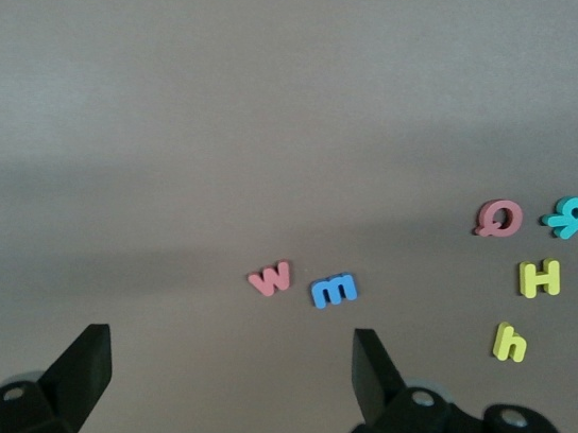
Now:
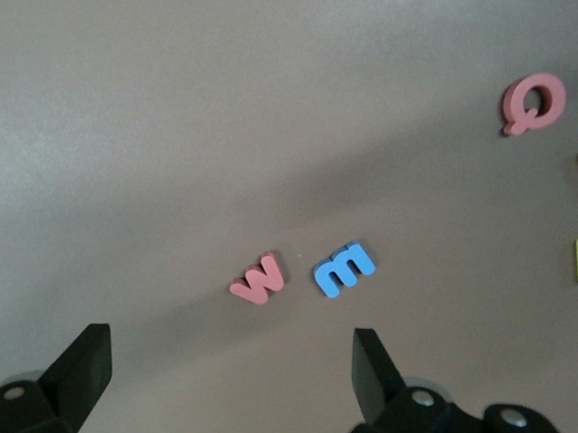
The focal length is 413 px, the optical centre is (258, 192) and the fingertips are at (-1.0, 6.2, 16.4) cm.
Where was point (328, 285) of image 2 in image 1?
[319, 298]
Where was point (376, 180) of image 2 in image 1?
[377, 235]
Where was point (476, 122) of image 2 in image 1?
[458, 218]
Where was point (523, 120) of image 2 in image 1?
[489, 227]
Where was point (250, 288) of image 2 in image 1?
[263, 281]
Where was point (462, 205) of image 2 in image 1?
[430, 272]
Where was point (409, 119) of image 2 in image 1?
[414, 200]
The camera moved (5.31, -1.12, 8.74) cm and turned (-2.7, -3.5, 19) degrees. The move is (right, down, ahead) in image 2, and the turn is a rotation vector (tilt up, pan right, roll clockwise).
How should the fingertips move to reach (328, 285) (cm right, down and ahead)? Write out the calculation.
Match in image 1: (319, 298)
Lens distortion: small
Without the rotation = (319, 298) rotated by (2.7, 3.5, -19) degrees = (372, 249)
Disparity in x = 372 - 328 = 44 px
Pixels from centre = 372 - 258 = 114 px
Depth = (focal length * move right - pixels from centre * move ahead) / disparity = (413 * 5.31 - 114 * 8.74) / 44 = (2193.03 - 996.36) / 44 = 1196.67 / 44 = 27.2 cm
Right of the camera = (x - centre x) * depth / focal length = (328 - 258) * 27.2 / 413 = 4.6 cm
Down from the camera = (y - centre y) * depth / focal length = (285 - 192) * 27.2 / 413 = 6.1 cm
From the fingertips = (right, down, depth) - fingertips = (4.6, 6.1, 27.2) - (-1.0, 6.2, 16.4) = (5.6, -0.1, 10.8) cm
Would the fingertips close on that exact spot? no
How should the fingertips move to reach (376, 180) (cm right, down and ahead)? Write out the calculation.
Match in image 1: (377, 235)
Lens distortion: small
Without the rotation = (377, 235) rotated by (2.7, 3.5, -19) degrees = (409, 170)
Disparity in x = 409 - 376 = 33 px
Pixels from centre = 409 - 258 = 151 px
Depth = (focal length * move right - pixels from centre * move ahead) / disparity = (413 * 5.31 - 151 * 8.74) / 33 = (2193.03 - 1319.74) / 33 = 873.29 / 33 = 26.5 cm
Right of the camera = (x - centre x) * depth / focal length = (376 - 258) * 26.5 / 413 = 7.6 cm
Down from the camera = (y - centre y) * depth / focal length = (180 - 192) * 26.5 / 413 = -0.8 cm
From the fingertips = (right, down, depth) - fingertips = (7.6, -0.8, 26.5) - (-1.0, 6.2, 16.4) = (8.6, -7.0, 10.1) cm
Would the fingertips close on that exact spot? no
